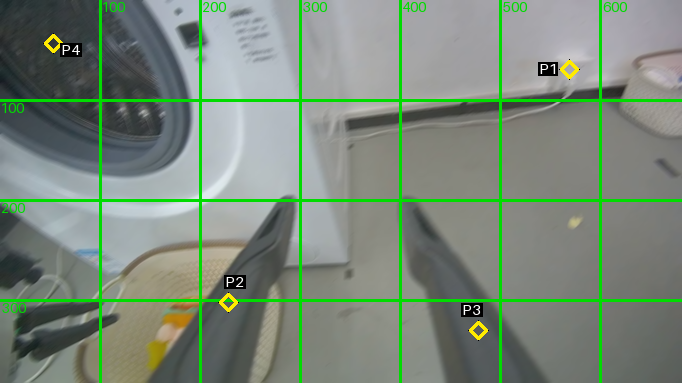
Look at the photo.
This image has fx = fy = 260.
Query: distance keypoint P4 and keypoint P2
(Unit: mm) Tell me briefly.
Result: I'd say 573 mm.
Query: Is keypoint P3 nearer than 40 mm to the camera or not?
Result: nope
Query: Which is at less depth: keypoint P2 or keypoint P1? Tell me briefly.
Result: That would be keypoint P2.
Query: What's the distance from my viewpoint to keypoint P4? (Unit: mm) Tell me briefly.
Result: The depth is 373 mm.
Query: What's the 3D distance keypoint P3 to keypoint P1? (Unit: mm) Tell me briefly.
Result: ~1012 mm
